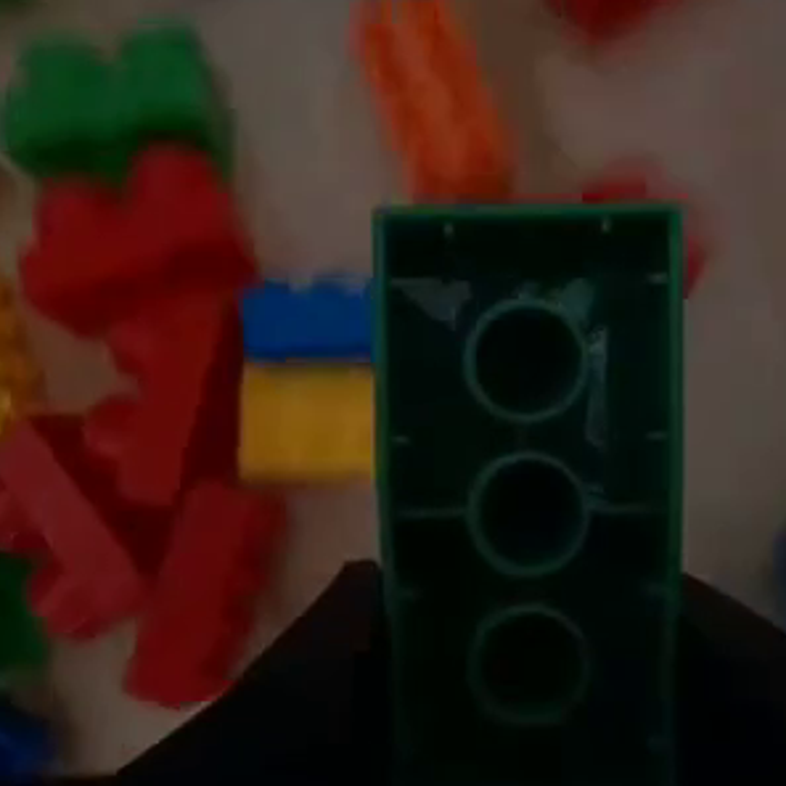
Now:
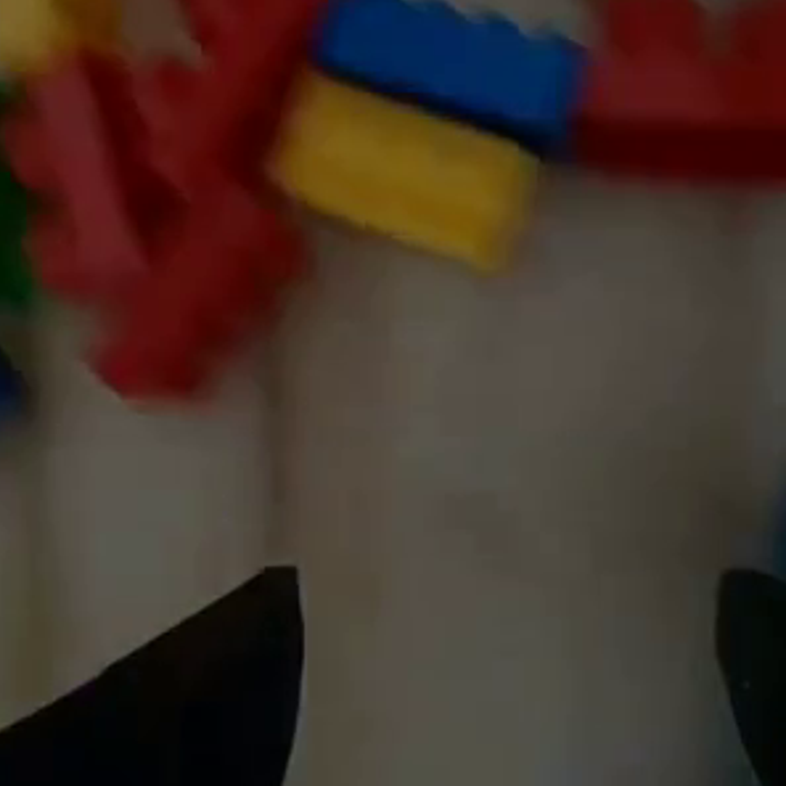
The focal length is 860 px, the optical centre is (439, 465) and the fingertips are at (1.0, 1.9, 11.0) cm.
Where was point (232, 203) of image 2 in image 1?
[215, 496]
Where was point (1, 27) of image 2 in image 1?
out of view
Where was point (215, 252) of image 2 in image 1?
[222, 541]
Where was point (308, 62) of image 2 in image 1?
[242, 359]
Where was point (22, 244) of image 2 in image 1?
[24, 606]
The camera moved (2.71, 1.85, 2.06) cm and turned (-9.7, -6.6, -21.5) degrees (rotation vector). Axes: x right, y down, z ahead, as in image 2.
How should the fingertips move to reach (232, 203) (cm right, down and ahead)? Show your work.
In image 1: (215, 496)
Lens distortion: small
With the camera's turn undone = (215, 496) rotated by (9.7, 6.6, 21.5) degrees = (345, 288)
Shift in x = 345 − 232 = 113 px
Pixels from centre = 345 − 439 = -94 px
Depth = (focal length × move right − pixels from centre × move ahead) / shift = (860 × 2.71 − (-94) × 2.06) / 113 = (2330.6 − (-193.64)) / 113 = 2524.24 / 113 = 22.3 cm
Right of the camera = (x − centre x) × depth / focal length = (232 − 439) × 22.3 / 860 = -5.4 cm
Down from the camera = (y − centre y) × depth / focal length = (203 − 465) × 22.3 / 860 = -6.8 cm
From the fingertips = (right, down, depth) − fingertips = (-5.4, -6.8, 22.3) − (1.0, 1.9, 11.0) = (-6.4, -8.7, 11.3) cm
Is that point where the fingertips would close? no
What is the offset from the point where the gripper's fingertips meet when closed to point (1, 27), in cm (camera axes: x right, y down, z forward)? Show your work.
In image 1: out of view, so can't triangulate
Depth ≈ 23.2 cm
Right of the camera ≈ -12.0 cm
Down from the camera ≈ -12.0 cm
From the fingertips = (right, down, depth) − fingertips = (-12.0, -12.0, 23.2) − (1.0, 1.9, 11.0) = (-13.0, -13.9, 12.2) cm
Is that point where the fingertips would close? no
